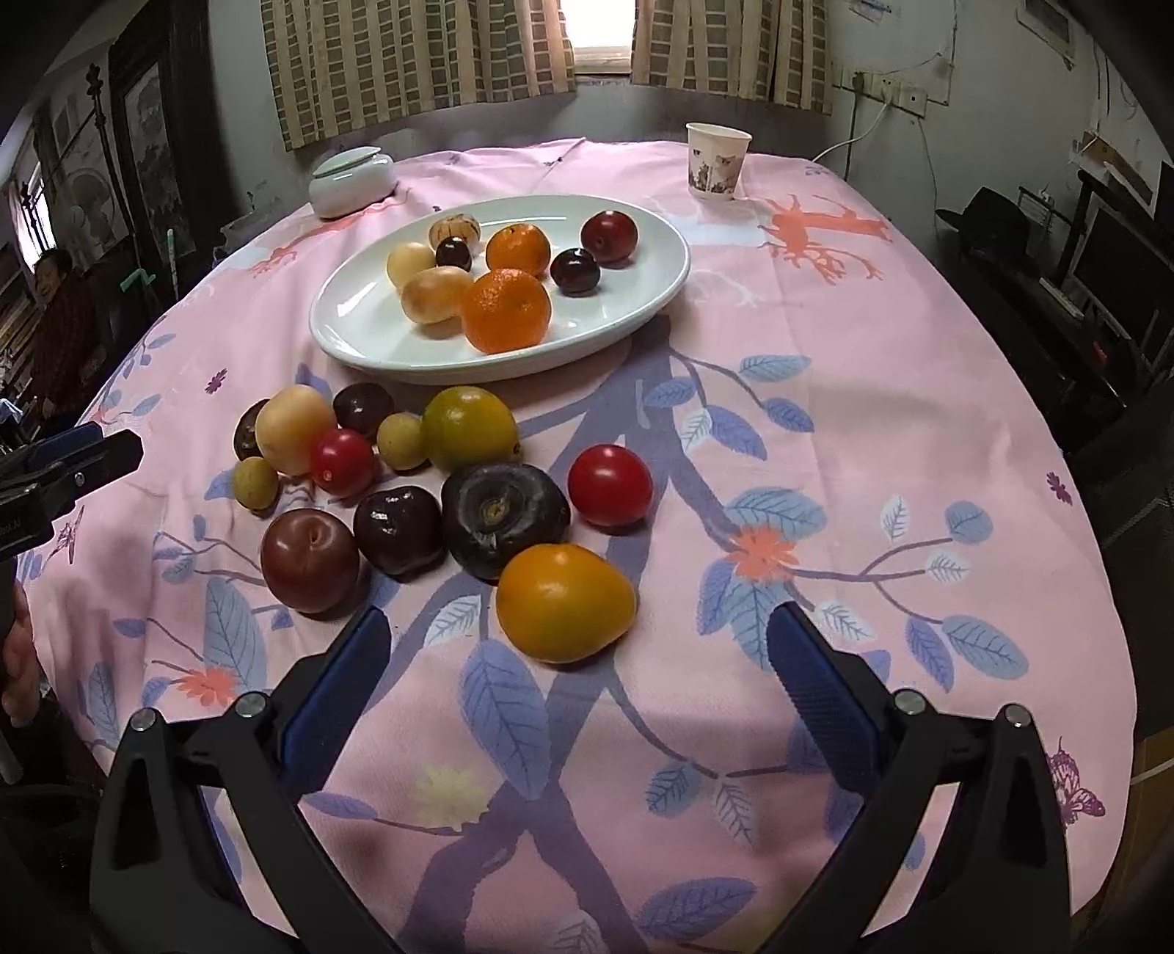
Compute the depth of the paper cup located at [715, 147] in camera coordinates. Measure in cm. about 35.9 cm
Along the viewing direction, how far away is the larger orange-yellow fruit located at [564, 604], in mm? about 124 mm
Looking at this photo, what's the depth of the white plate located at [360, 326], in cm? about 26.8 cm
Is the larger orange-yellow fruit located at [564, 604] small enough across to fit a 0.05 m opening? yep
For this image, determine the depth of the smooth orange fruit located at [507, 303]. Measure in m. about 0.211 m
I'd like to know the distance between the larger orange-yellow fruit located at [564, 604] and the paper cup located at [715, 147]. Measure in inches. about 18.5 in
